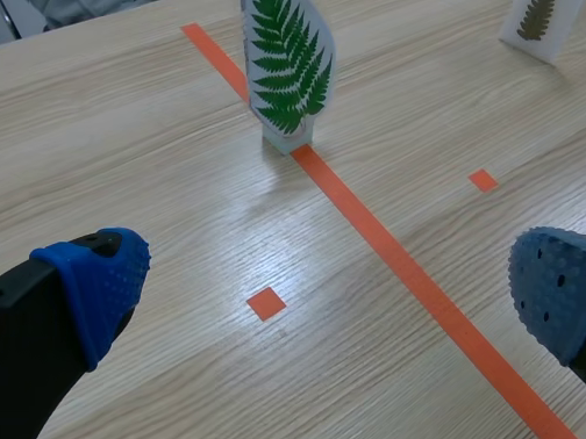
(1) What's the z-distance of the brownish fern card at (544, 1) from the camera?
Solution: 422mm.
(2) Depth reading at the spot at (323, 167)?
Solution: 369mm.
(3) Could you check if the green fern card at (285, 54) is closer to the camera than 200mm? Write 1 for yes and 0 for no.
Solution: 0
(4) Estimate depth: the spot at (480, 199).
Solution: 357mm.
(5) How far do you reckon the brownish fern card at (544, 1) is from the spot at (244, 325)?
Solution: 399mm.
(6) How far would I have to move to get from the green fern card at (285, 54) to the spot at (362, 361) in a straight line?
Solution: 203mm.
